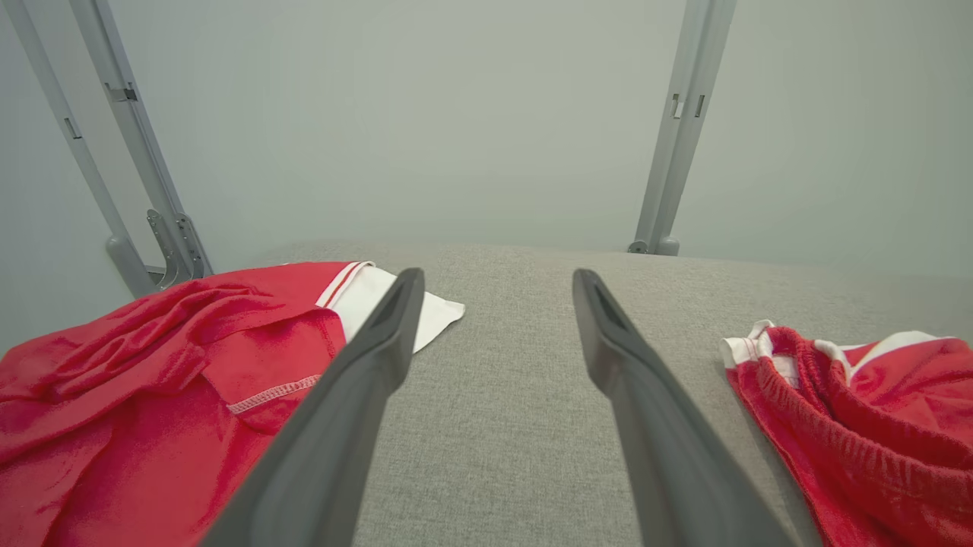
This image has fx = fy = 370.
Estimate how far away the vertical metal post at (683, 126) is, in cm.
64.1
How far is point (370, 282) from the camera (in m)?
0.340
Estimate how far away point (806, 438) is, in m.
0.180
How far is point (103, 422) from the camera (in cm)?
19.4
